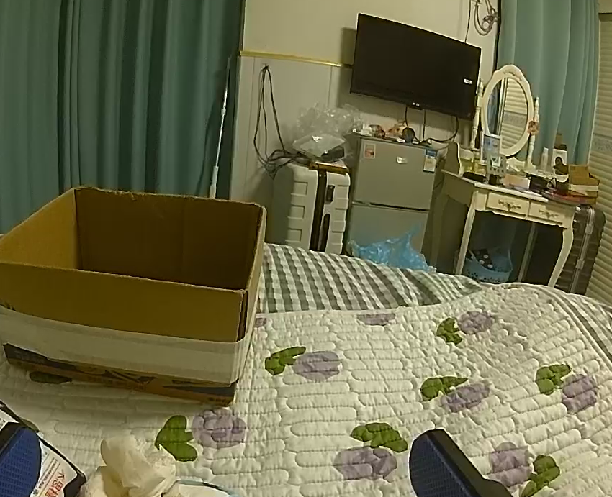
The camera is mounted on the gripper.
Input: How far is the open cardboard box at (127, 292) from the cream scrunchie at (119, 493)?
Output: 0.14 meters
Input: How far is point (29, 131) from point (162, 440)?
Output: 1.83 meters
Input: How far is point (592, 212) from point (291, 229)?
Output: 1.73 meters
Input: How far is point (193, 389) from point (299, 191)?
Output: 1.57 meters
Input: Tell me how far into the scene point (291, 229) sits, measured from the camera.
Output: 1.92 meters
Input: Work out how far the cream scrunchie at (119, 493) is from the camera's viewpoint.
Output: 0.22 meters
Input: Is point (575, 163) farther from the camera than the open cardboard box at (127, 292)? (yes/no)
Output: yes
Input: Ranking point (299, 191) and point (193, 389) by distance from the camera, which comes out farther?
Output: point (299, 191)
